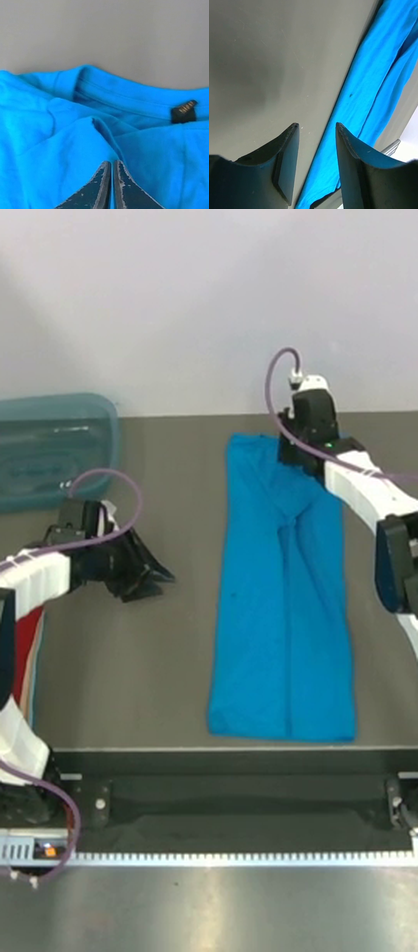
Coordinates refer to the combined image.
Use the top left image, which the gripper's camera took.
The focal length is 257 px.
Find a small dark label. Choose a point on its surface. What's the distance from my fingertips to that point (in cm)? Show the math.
Where the fingertips would meet: at (111, 165), depth: about 14.9 cm
Small dark label: at (185, 111), depth: about 17.0 cm
Forward = object depth - fingertip depth = 17.0 - 14.9 = 2.1 cm
Right of the fingertips: about 4.8 cm
Down from the fingertips: about -3.3 cm
Straight-line distance = sqrt(forward^2 + right^2 + down^2) = sqrt(2.1^2 + 4.8^2 + (-3.3)^2) = 6.2 cm
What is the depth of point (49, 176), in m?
0.171
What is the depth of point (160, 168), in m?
0.164
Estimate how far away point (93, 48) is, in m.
0.194
